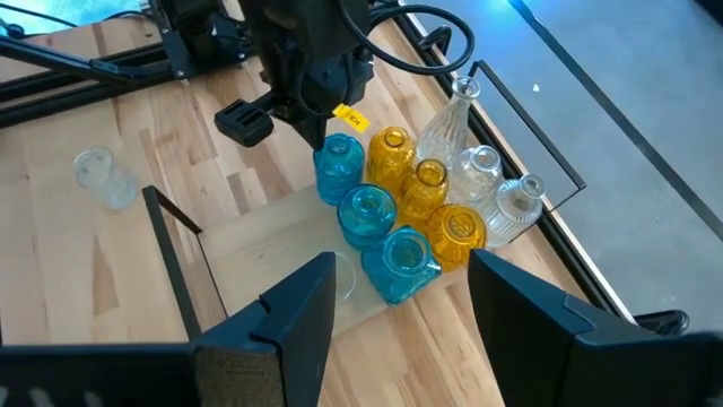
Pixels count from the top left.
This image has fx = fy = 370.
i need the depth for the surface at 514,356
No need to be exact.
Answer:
In this image, the depth of the surface at 514,356 is roughly 3 inches.
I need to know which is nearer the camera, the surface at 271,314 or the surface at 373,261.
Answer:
Between the surface at 271,314 and the surface at 373,261, the lens is nearest to the surface at 271,314.
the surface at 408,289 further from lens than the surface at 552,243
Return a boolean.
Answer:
False
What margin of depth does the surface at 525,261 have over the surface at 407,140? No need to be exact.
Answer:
Compared with the surface at 407,140, the surface at 525,261 is farther from the lens by 4 inches.
